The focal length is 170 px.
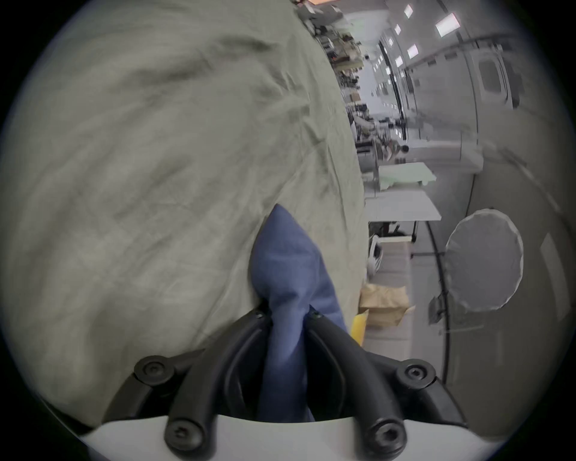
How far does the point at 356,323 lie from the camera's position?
0.595 metres

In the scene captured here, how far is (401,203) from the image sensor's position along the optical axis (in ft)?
9.557

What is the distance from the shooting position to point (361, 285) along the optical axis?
2.434 feet

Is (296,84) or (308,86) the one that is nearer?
(296,84)

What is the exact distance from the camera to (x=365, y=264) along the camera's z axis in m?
0.891

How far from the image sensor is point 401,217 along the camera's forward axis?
2.562 meters

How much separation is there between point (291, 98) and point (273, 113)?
54mm

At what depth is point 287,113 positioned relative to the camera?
0.135 m

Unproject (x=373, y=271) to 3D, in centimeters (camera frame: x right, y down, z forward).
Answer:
(56.6, 26.3, 101.2)

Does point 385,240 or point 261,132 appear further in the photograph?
point 385,240

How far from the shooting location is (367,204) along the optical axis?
3.338 m

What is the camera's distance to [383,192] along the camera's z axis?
3.499 metres

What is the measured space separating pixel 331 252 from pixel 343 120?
488mm

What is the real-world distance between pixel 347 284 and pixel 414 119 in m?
7.731

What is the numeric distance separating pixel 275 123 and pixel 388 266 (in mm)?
1282

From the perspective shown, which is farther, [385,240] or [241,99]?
[385,240]

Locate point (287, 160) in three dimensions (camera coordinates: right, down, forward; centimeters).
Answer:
(0.0, -6.1, 13.9)

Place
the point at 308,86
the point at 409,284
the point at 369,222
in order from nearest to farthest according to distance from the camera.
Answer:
the point at 308,86 → the point at 409,284 → the point at 369,222

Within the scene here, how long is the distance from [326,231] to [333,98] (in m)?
0.410

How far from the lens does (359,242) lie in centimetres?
62.0

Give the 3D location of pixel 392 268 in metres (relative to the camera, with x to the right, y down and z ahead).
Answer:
(0.759, 0.271, 1.073)

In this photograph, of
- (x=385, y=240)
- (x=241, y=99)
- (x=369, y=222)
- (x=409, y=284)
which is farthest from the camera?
(x=369, y=222)

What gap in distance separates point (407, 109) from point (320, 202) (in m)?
7.702
